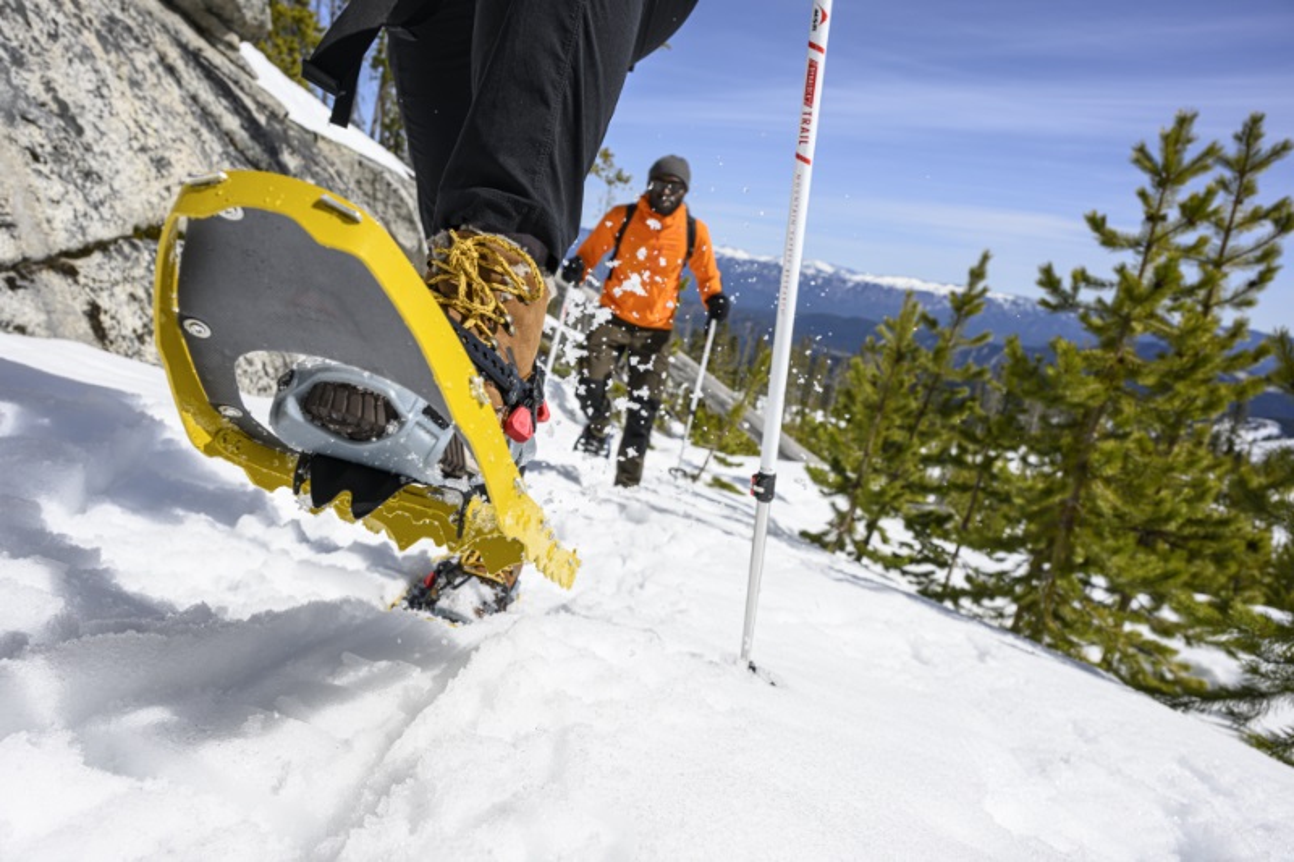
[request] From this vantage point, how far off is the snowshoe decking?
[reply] 67.8 cm
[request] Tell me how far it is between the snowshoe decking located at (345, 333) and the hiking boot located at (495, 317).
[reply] 12.9 cm
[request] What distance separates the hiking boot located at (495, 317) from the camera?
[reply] 73.1 cm
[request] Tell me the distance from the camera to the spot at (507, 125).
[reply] 73.6 cm
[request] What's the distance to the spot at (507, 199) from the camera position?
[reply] 73.9 cm
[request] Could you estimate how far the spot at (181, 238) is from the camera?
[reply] 69.8 cm
